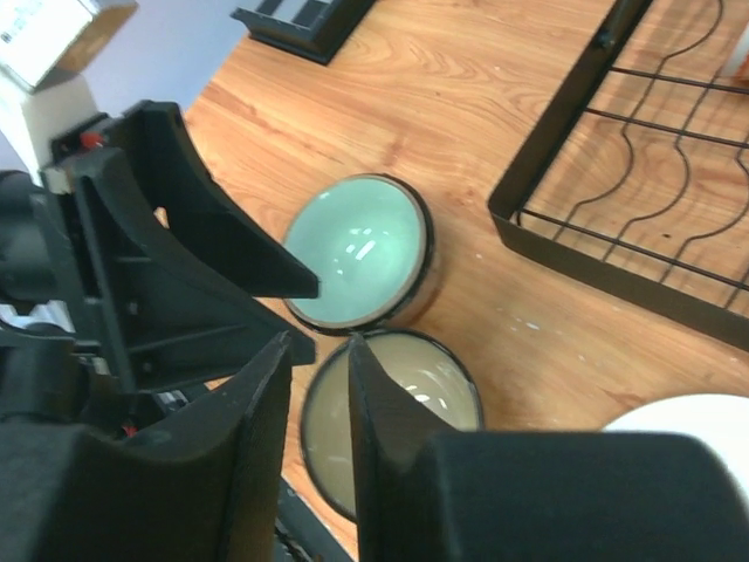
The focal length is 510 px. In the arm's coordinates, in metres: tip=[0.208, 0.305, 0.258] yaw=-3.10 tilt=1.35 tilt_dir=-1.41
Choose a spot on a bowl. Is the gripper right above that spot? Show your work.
Bowl: pixel (359, 237)
Going straight down, the gripper lands at: (495, 445)
Error right in the picture ≈ -0.077 m
Error up in the picture ≈ 0.160 m
Picture right, in the arm's axes = (cos(yaw), sin(yaw)) = (cos(-3.10), sin(-3.10)) = (-0.999, -0.042)
Picture up, in the arm's axes = (-sin(yaw), cos(yaw)) = (0.042, -0.999)
Move = error right * picture right + error up * picture up = -0.077 * (-0.999, -0.042) + 0.160 * (0.042, -0.999) = (0.084, -0.157) m
Target = tip + move = (0.208, 0.305) + (0.084, -0.157) = (0.292, 0.148) m
Length of the move = sqrt(0.084^2 + (-0.157)^2) = 0.178 m
Lined up (within 0.02 m)? 0.178 >= 0.02, so no
